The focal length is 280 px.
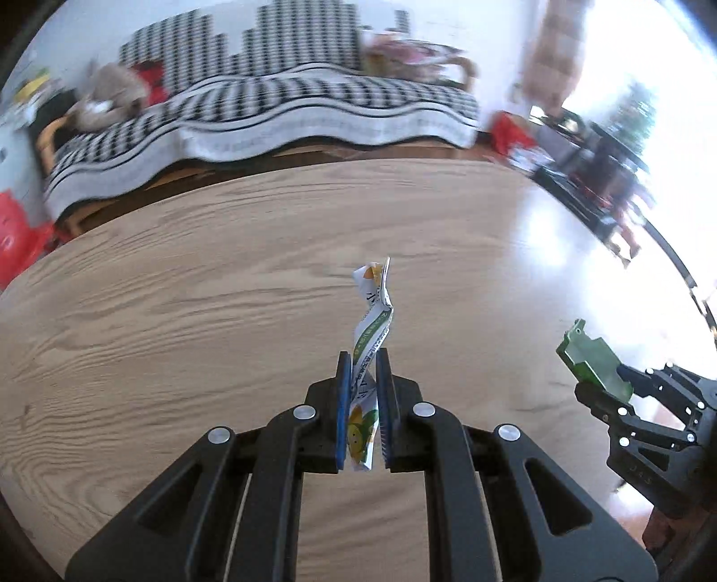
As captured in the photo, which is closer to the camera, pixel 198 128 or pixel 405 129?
pixel 198 128

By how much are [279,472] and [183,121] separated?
0.86 m

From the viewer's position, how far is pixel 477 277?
26.2 centimetres

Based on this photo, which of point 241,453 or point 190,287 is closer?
point 241,453

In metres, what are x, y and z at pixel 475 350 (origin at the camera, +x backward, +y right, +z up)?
(-0.210, 0.096, -0.050)

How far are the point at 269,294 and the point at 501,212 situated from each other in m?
0.33

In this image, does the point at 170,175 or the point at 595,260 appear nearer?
the point at 595,260

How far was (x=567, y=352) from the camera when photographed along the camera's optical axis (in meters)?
0.16

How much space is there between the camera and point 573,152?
3.094 ft

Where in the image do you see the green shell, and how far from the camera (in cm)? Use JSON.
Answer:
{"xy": [592, 358], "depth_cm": 14.5}

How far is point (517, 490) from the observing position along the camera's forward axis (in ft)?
0.14

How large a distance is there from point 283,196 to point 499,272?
268mm

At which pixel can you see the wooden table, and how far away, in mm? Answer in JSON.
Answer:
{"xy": [179, 291], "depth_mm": 217}

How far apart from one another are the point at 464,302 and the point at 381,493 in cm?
17.5

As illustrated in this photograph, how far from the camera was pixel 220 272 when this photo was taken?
0.24m

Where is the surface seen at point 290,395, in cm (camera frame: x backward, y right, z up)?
(-17.5, -4.7, -7.2)

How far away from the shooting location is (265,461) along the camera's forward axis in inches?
2.16

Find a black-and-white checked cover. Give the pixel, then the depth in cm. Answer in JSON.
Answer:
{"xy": [291, 103], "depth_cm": 64.1}

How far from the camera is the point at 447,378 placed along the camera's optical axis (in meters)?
0.19

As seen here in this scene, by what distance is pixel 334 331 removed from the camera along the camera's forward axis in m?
0.21
